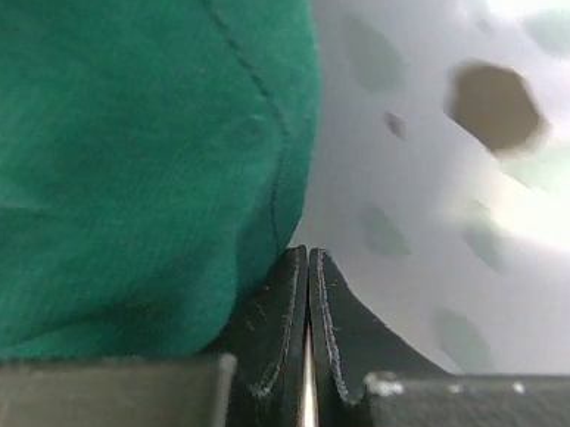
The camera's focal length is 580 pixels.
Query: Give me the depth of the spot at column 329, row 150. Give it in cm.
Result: 14.6 centimeters.
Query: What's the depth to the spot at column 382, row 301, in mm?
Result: 139 millimeters.
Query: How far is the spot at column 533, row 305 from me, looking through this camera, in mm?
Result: 107 millimeters.
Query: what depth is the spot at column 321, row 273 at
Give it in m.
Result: 0.125 meters.
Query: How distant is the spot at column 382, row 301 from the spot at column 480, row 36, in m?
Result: 0.065 meters.
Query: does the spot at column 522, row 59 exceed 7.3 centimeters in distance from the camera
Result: Yes.
